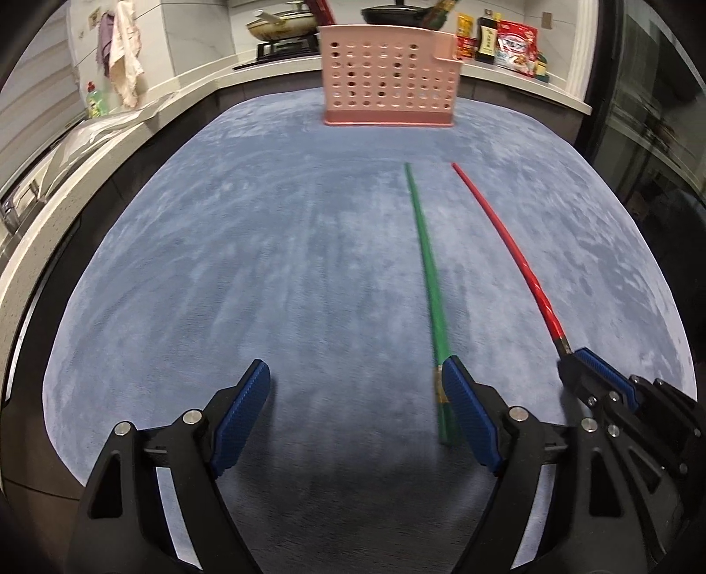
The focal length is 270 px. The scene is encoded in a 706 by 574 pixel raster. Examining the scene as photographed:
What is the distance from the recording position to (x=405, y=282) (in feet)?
0.54

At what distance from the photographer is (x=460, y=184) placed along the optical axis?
23.1 centimetres

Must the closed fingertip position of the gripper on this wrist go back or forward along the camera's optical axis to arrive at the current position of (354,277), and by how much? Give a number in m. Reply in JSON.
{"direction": "forward", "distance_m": 0.037}

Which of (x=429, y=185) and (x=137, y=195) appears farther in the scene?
(x=137, y=195)

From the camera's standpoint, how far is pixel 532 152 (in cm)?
29.8

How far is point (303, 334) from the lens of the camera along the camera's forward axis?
145 millimetres

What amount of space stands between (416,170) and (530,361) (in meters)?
0.20

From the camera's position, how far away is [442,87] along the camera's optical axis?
276 millimetres

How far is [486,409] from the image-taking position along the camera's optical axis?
0.07 metres

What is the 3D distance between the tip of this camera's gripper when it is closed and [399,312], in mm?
40

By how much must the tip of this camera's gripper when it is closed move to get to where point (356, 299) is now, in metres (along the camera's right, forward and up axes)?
(0.002, 0.028, 0.028)

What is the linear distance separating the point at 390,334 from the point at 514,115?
568mm

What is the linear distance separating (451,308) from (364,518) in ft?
0.41

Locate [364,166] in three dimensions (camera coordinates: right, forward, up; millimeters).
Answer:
(10, 246, 117)

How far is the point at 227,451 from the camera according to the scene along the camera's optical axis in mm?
67

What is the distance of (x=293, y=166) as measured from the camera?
250 mm

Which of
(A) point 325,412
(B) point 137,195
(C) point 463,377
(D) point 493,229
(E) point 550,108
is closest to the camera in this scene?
(C) point 463,377

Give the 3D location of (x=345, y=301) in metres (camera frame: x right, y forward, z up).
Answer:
(-0.005, 0.158, -0.009)

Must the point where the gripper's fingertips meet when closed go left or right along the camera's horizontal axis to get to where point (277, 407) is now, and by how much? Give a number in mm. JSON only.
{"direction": "left", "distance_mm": 38}

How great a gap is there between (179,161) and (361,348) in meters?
0.36

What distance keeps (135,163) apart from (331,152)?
41.4cm

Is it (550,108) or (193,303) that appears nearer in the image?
(193,303)

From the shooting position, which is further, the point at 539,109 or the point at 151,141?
the point at 539,109

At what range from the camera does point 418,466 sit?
0.10m

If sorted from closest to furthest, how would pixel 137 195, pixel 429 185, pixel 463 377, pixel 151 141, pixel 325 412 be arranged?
1. pixel 463 377
2. pixel 325 412
3. pixel 429 185
4. pixel 137 195
5. pixel 151 141

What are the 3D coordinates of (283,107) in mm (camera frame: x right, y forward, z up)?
(-123, 387, 311)

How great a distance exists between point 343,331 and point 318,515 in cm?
9.8
